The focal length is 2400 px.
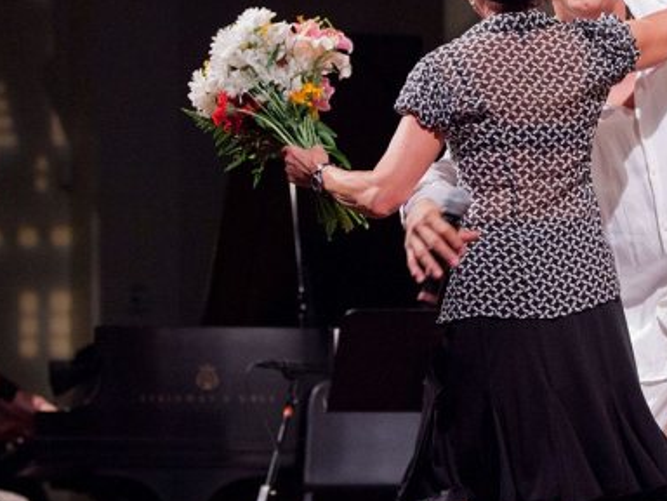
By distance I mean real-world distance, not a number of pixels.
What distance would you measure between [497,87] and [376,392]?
1744 mm

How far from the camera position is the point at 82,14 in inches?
409

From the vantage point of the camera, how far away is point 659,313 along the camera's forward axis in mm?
4546

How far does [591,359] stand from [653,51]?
23.7 inches

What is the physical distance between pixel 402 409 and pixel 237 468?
1070mm

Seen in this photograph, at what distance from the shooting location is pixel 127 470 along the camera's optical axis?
22.3ft

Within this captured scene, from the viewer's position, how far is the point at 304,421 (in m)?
6.88

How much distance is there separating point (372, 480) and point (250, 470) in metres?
0.35

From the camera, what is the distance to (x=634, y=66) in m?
4.27

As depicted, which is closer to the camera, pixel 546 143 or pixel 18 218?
pixel 546 143

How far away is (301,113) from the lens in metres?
4.65

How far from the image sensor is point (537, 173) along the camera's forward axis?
13.7ft

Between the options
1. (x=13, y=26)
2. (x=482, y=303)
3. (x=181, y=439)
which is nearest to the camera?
(x=482, y=303)

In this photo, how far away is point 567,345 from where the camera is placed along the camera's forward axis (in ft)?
13.5

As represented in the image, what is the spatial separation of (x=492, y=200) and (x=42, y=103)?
628 centimetres

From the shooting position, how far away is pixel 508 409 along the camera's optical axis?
4116mm

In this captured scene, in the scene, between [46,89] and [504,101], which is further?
[46,89]

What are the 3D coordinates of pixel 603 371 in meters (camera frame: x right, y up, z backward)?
(0.47, -0.21, -4.14)

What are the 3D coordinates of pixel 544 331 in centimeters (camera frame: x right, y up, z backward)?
(36, -14, -412)

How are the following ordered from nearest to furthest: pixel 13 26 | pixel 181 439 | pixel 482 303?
pixel 482 303, pixel 181 439, pixel 13 26

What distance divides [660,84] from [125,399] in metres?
2.67

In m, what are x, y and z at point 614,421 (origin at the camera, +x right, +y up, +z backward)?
(0.48, -0.30, -4.11)
